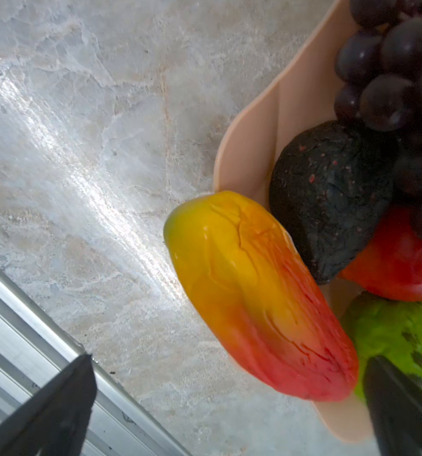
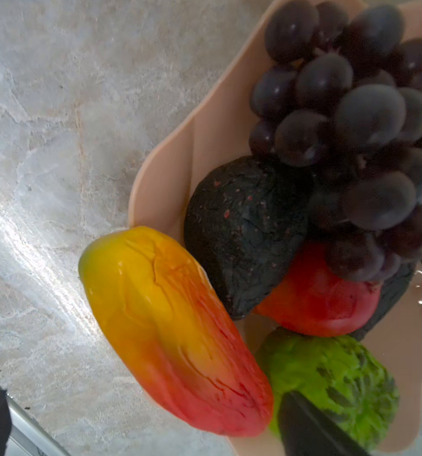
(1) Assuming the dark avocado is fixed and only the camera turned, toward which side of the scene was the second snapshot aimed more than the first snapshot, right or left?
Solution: Right.
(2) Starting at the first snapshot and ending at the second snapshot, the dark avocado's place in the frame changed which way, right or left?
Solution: Left.
